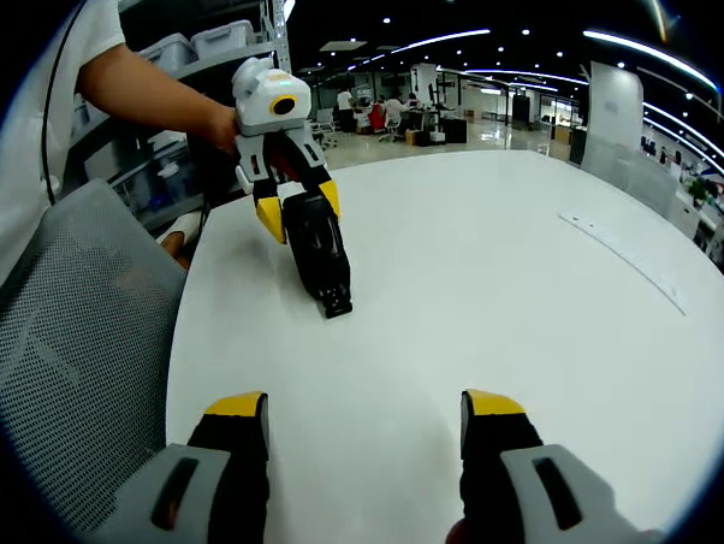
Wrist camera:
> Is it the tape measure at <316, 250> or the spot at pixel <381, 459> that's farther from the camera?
the tape measure at <316, 250>
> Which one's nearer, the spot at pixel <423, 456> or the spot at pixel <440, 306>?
the spot at pixel <423, 456>
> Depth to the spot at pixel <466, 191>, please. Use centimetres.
41.7 cm
